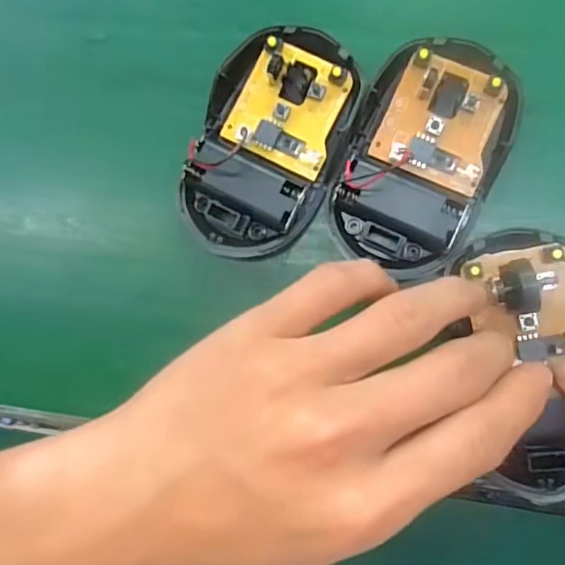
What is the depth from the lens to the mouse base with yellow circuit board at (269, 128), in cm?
22.0
